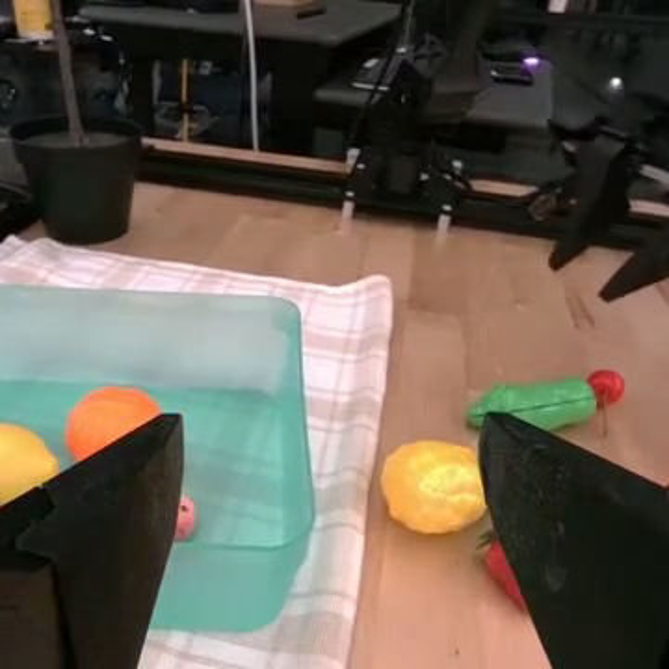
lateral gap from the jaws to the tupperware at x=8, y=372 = left by 18.5 cm
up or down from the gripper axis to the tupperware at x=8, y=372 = down
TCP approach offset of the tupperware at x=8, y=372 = 26.7 cm
